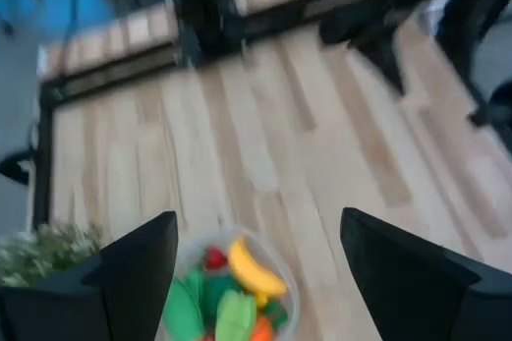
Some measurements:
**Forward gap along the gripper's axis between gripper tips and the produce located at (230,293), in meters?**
0.220 meters

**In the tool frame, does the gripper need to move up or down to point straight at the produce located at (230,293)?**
down

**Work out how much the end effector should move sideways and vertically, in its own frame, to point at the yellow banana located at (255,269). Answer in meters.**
right by 0.024 meters / down by 0.214 meters

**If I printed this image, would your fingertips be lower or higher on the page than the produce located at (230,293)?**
higher

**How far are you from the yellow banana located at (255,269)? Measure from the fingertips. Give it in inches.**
13.1 inches

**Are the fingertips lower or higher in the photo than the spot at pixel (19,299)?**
higher

